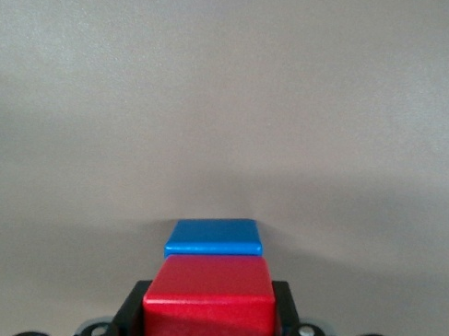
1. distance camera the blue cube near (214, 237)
7.3in
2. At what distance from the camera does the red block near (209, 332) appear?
5.2in
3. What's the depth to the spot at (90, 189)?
8.6in
